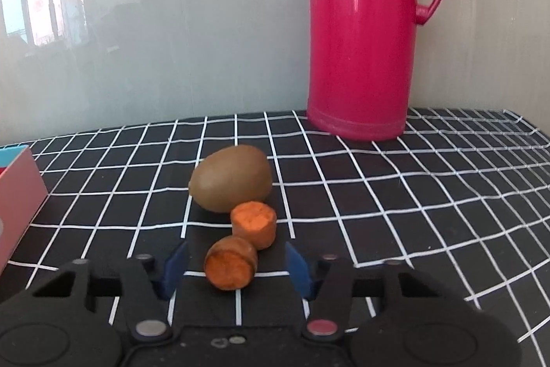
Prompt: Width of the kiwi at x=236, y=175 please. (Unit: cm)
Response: 4.1 cm

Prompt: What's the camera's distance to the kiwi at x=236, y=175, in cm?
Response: 20.0 cm

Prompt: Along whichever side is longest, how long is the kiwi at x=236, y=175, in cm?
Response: 6.2 cm

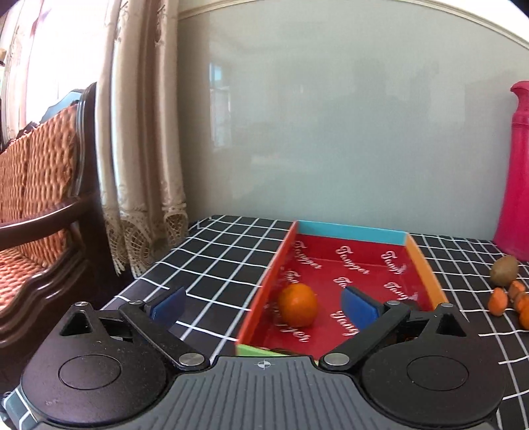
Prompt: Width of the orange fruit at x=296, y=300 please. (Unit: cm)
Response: 3.6 cm

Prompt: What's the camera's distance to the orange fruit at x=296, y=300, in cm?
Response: 21.7 cm

